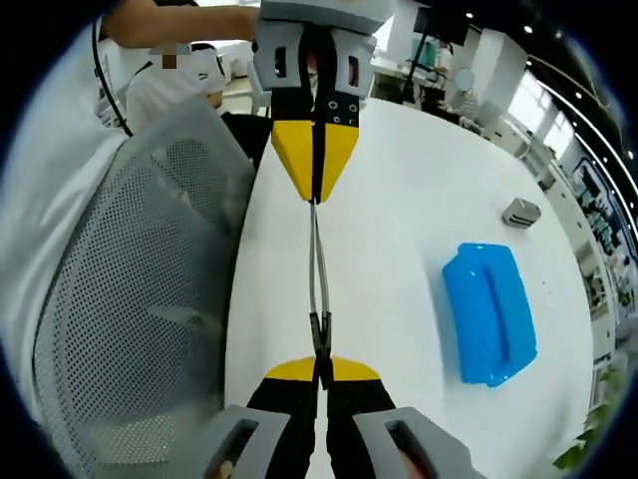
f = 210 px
Is pixel 160,314 nearer than 0.1 metres to the camera or not? Reply YES or NO.

NO.

Is the gap between the camera and pixel 389,96 smaller than 0.99 metres? Reply YES or NO.

NO.

Quick sanity check: pixel 387,357 more than 0.09 metres out from the camera? Reply YES or NO.

YES.

For this image, determine the depth of pixel 311,162. Roughly is fine.

0.10 metres.

Pixel 187,170: more than 0.5 metres from the lens or not? Reply YES or NO.

NO.

What is the depth value of pixel 193,252? Roughly is fine.

0.20 metres.

Can you tell how far pixel 196,234 is from the camera? Roughly is fine.

0.20 metres.

